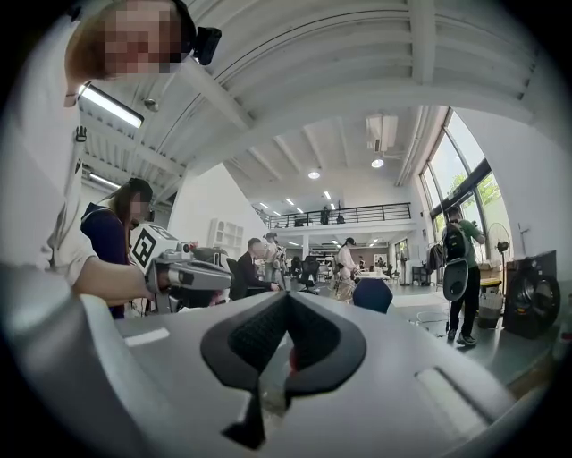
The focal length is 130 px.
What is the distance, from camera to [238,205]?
13.461ft

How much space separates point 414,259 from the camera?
450.8 cm

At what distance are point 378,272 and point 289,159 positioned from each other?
631.8cm

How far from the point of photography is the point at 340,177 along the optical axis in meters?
6.965

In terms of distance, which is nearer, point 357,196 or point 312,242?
point 357,196

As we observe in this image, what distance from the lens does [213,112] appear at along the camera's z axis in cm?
122.3

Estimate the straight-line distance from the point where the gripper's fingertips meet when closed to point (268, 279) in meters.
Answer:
1.786

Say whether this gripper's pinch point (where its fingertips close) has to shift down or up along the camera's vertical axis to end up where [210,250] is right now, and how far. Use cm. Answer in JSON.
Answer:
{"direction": "down", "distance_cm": 36.7}

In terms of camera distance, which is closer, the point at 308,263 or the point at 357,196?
the point at 308,263

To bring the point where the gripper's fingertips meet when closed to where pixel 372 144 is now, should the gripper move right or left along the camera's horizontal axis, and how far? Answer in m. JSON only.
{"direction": "right", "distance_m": 2.992}

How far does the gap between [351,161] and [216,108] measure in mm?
6503

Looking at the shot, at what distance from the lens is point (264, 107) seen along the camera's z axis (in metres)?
1.234

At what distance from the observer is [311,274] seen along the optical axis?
3.480m

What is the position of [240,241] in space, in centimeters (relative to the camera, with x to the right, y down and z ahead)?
(-155.1, 57.9, 401.1)

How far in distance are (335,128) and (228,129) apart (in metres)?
4.733

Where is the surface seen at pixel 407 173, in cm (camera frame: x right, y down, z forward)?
(514.8, -222.5, 463.9)

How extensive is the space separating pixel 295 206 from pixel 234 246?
5.297 m

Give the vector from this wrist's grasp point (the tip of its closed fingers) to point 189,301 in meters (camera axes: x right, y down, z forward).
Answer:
(-0.172, 0.085, 0.079)

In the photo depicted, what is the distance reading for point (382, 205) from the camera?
5.785m

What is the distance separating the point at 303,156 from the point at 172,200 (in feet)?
19.473

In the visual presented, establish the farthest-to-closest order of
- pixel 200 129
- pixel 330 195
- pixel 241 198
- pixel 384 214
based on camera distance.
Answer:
pixel 330 195 → pixel 384 214 → pixel 241 198 → pixel 200 129

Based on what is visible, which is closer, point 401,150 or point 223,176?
point 223,176

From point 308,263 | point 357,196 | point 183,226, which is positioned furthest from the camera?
point 357,196

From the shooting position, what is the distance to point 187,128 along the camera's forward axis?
4.534 ft

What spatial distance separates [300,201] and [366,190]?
12.453 feet

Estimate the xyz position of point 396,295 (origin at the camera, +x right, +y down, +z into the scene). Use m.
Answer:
(3.098, 2.124, 3.058)

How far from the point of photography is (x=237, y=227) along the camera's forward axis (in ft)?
12.761
